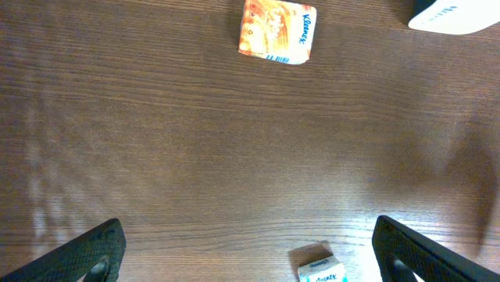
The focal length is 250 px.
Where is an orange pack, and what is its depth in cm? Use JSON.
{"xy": [278, 23], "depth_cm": 25.4}
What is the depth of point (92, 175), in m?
0.279
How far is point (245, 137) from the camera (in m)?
0.294
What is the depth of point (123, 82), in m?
0.270
